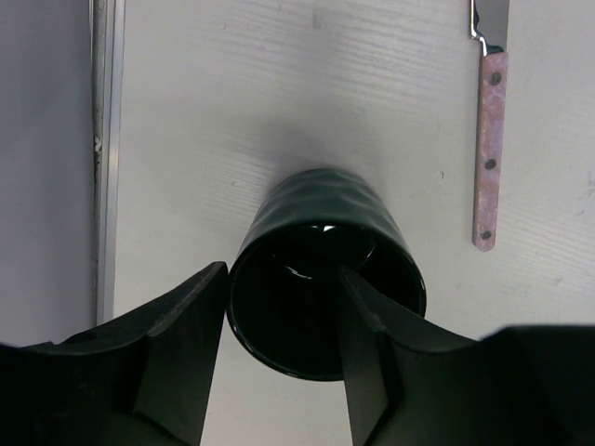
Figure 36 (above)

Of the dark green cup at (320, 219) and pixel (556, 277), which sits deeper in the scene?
Pixel (556, 277).

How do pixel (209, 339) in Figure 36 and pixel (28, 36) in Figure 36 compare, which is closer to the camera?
Pixel (209, 339) in Figure 36.

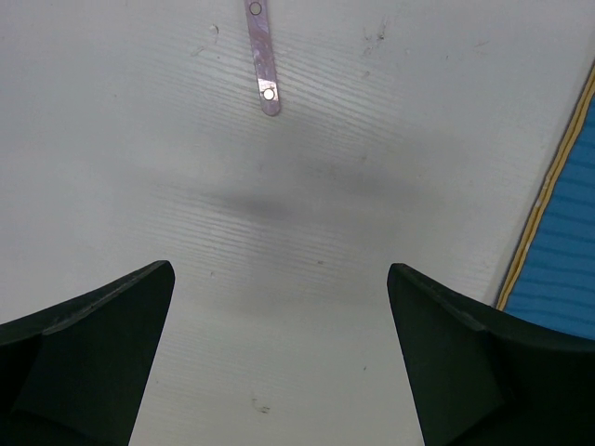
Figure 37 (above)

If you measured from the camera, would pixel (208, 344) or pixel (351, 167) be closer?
Pixel (351, 167).

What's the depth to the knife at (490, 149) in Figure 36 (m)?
0.203 m.

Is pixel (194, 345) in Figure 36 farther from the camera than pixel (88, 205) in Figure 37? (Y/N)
N.

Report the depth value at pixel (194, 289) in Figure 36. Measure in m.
0.109 m.

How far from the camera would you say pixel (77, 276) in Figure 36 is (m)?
0.274 m.

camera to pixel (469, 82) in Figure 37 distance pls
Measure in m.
0.216 m.

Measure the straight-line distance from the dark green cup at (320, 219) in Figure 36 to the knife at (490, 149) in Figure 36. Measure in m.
0.126 m.

